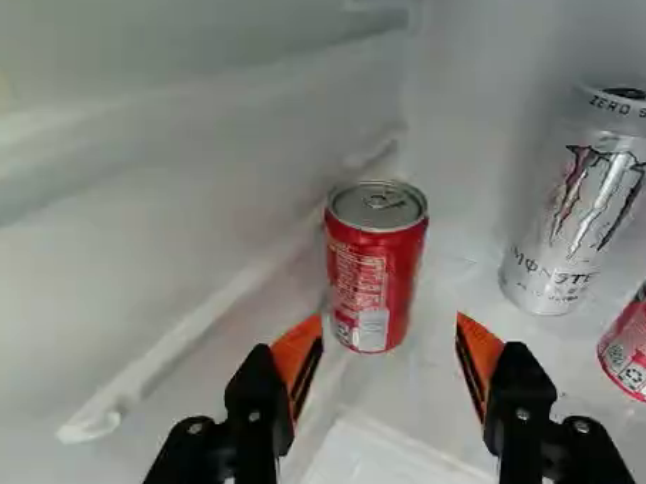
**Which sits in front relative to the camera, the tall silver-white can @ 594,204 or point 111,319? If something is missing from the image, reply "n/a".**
point 111,319

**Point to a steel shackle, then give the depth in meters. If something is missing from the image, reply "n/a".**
n/a

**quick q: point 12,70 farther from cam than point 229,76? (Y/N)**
N

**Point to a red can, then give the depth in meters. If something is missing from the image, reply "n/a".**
376,269, 0.17 meters

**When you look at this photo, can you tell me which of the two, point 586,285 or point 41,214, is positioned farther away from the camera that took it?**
point 586,285

